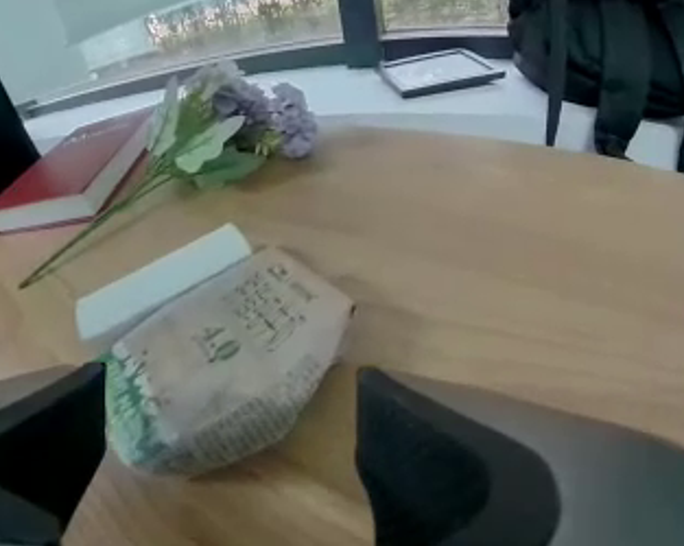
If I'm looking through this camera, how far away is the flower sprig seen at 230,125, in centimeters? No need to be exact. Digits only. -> 23
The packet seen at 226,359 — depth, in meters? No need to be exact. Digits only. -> 0.12
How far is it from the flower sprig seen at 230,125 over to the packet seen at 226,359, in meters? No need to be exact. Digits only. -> 0.19
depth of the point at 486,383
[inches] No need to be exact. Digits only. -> 6
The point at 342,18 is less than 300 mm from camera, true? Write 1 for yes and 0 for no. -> 0
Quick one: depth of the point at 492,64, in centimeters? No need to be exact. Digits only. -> 57
